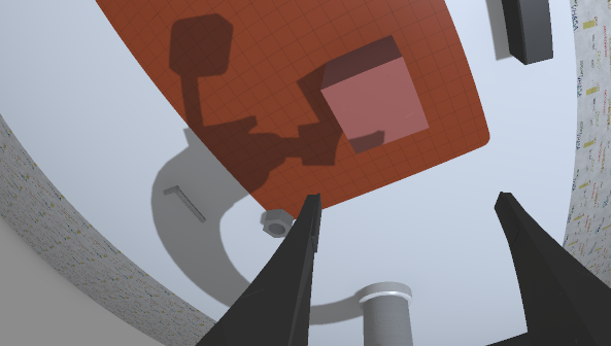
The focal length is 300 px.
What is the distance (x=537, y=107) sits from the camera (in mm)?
229

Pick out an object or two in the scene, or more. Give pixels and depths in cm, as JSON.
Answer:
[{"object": "hex key", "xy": [185, 202], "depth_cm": 36.1}, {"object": "block", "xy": [373, 95], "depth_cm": 19.0}, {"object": "nut", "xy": [280, 218], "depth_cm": 34.4}]

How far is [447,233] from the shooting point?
0.35m

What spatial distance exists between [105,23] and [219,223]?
27.5 centimetres

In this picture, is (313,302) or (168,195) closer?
(168,195)

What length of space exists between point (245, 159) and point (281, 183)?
0.156ft

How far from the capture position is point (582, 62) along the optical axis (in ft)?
2.68

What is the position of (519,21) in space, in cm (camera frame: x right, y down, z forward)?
(15.1, -11.0, 16.0)

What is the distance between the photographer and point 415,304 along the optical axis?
489mm

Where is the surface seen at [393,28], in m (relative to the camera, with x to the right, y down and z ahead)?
(0.065, -0.112, 0.210)

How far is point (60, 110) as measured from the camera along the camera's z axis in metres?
0.30

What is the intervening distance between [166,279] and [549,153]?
0.65m

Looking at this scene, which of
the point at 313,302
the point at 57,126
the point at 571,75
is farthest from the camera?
the point at 313,302

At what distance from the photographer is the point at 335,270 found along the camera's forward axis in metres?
0.43

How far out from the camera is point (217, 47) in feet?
0.78

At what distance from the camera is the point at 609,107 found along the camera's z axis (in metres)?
0.90

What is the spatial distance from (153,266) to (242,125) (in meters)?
0.38
